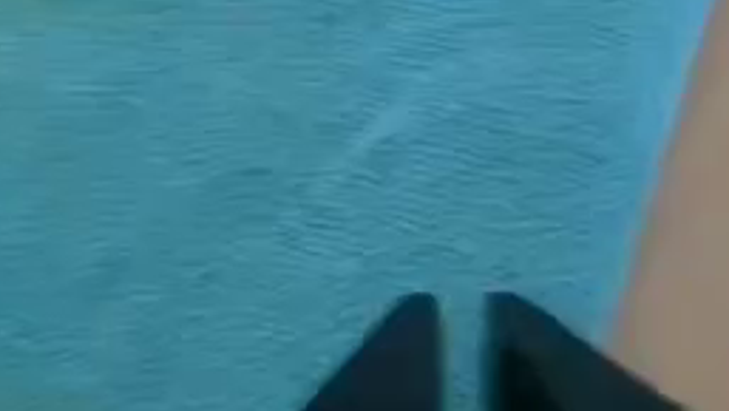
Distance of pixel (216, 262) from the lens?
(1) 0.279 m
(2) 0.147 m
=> (2) 0.147 m
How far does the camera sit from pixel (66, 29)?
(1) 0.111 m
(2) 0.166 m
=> (2) 0.166 m
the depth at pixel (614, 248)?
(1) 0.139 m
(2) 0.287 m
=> (1) 0.139 m
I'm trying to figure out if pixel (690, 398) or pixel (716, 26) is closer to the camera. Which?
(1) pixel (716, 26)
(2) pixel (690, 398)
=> (2) pixel (690, 398)
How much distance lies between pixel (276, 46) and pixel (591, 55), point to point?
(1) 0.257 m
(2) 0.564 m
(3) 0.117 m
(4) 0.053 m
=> (4) 0.053 m
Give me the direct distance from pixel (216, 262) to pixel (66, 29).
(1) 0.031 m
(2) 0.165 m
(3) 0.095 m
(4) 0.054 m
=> (4) 0.054 m
